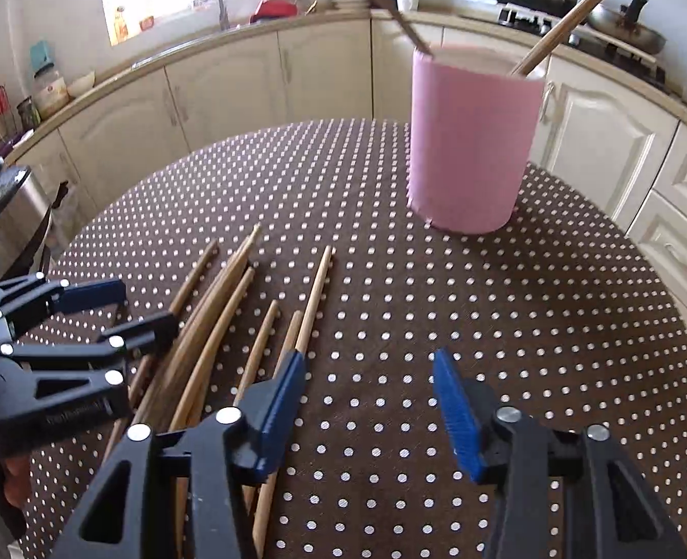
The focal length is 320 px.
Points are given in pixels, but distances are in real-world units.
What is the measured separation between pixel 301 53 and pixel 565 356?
4.271 ft

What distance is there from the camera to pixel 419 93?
0.15 meters

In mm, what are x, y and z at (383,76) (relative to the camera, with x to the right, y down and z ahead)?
(160, -906, 1190)

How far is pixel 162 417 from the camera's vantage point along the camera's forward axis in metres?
0.14

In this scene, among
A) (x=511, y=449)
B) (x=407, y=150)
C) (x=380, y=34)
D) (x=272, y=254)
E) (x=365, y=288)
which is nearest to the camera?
(x=511, y=449)

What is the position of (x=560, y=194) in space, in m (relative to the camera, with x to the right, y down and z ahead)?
(0.192, -0.076, 0.225)

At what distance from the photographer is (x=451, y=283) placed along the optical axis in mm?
184

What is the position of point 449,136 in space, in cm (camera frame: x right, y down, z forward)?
(5.9, -8.1, 15.7)

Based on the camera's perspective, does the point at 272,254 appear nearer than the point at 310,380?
No

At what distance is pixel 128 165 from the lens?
90.9 cm

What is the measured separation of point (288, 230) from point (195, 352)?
0.11 meters

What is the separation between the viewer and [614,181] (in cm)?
60.6

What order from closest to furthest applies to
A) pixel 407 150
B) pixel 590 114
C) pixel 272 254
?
pixel 272 254
pixel 407 150
pixel 590 114

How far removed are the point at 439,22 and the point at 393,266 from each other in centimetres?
110.7

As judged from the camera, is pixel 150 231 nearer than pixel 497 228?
No

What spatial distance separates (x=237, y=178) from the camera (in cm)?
28.3

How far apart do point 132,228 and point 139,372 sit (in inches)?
6.49

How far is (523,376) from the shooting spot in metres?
0.14

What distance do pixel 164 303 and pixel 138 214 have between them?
0.454ft

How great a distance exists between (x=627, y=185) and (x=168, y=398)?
1021 mm

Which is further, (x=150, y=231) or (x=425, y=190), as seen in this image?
(x=150, y=231)

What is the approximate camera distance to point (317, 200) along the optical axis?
0.24 metres

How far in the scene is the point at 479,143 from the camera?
153mm
